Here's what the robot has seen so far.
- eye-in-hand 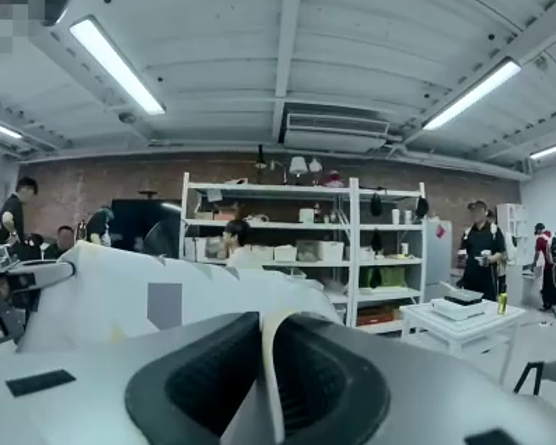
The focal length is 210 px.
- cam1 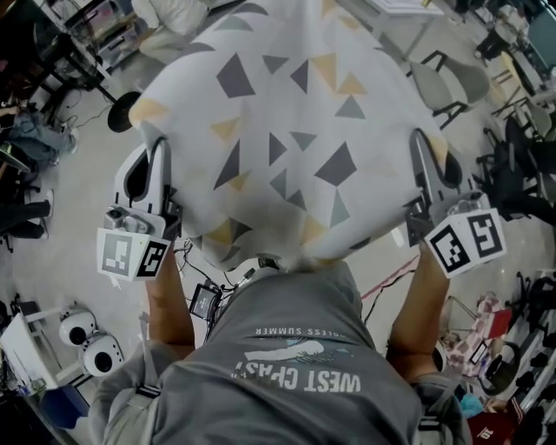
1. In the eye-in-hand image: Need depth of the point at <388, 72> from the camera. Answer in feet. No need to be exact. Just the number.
6
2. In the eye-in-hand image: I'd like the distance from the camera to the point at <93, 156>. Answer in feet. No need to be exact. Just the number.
9
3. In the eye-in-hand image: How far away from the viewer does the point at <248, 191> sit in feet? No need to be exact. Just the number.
8
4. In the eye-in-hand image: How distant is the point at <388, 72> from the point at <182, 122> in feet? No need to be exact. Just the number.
9
